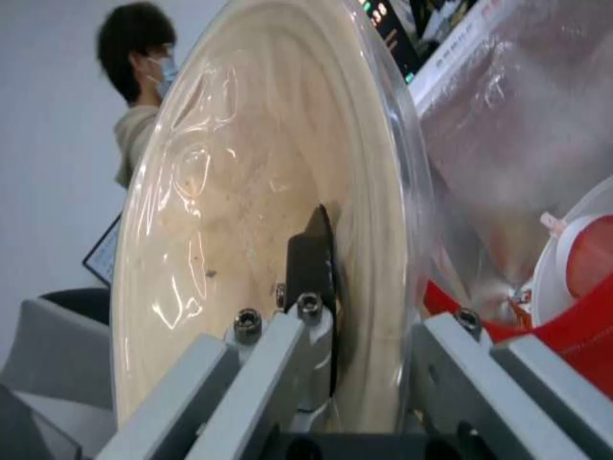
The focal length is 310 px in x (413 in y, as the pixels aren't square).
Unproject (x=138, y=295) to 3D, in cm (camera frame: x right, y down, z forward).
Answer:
(-10.0, 2.8, 18.3)

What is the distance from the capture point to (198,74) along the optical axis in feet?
0.620

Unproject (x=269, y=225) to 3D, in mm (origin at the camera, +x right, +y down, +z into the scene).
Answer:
(-21, -3, 179)

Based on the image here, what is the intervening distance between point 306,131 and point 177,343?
4.56 inches

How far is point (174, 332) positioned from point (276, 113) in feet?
0.364

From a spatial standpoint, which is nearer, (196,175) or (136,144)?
(196,175)

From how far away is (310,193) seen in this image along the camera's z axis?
6.31 inches

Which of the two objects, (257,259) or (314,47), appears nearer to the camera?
(314,47)

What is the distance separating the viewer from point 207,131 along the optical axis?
19.4 cm

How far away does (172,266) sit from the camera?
19.0cm

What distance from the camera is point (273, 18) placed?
5.99 inches

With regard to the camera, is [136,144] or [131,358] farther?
[136,144]

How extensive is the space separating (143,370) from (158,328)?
1.8 centimetres

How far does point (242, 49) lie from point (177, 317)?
122 mm

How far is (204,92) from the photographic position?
0.626ft

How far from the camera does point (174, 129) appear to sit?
0.197 metres

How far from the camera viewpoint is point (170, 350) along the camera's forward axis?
177 millimetres

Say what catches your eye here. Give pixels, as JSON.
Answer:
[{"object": "red cup", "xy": [585, 269]}]
